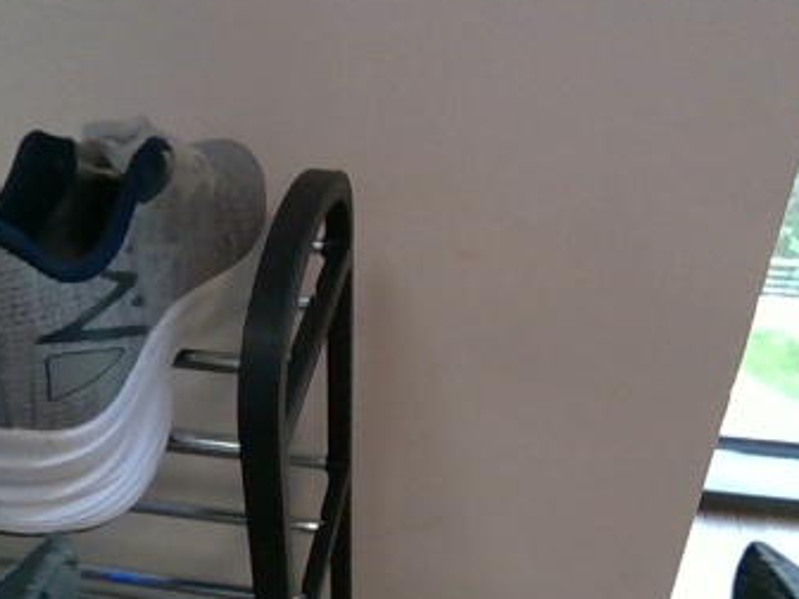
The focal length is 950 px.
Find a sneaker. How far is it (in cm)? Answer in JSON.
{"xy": [115, 238], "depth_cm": 33.9}
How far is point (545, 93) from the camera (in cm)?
49.0
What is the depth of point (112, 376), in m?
0.34
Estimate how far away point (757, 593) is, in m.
0.10
